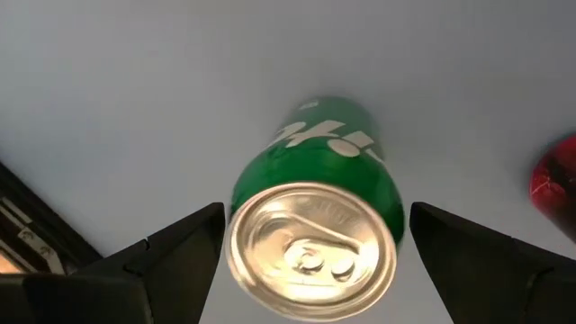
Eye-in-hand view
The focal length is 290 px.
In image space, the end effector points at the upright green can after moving up.
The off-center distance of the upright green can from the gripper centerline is 0.2 centimetres left.
